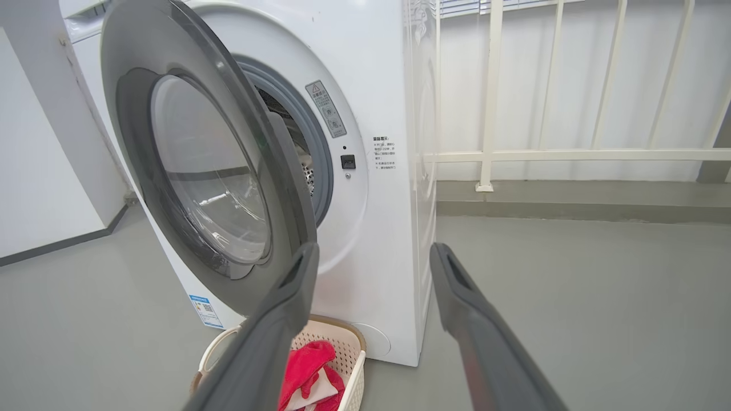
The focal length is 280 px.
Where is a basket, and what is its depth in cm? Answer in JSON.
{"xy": [326, 329], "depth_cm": 55.9}
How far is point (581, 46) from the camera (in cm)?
98.3
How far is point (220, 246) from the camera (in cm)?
55.1
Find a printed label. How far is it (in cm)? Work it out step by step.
Location: (316, 89)
Opposite edges: (312, 83), (341, 135)
Size in pixels = sqrt((341 - 312)**2 + (135 - 83)**2) = 60 px
Actual size ~ 8.4 cm
Distance = focal length * actual size / size in pixels = 280 * 8.4 / 60 = 39.2 cm
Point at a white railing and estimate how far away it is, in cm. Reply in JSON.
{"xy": [537, 154], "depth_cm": 110.5}
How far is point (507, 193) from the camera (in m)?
1.194
